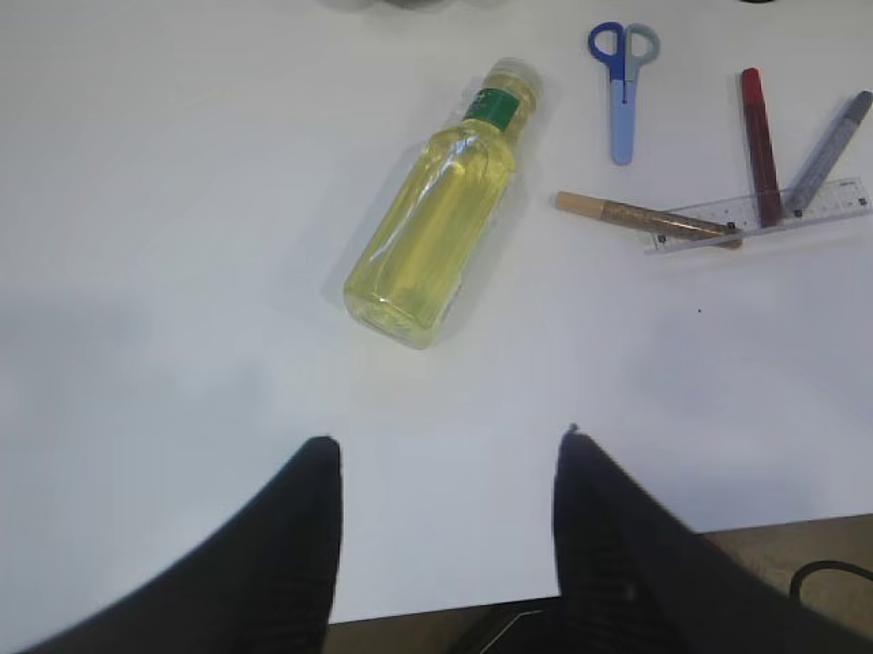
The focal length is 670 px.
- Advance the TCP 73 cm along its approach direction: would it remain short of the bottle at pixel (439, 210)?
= No.
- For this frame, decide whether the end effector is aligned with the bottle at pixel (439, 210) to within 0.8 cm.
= No.
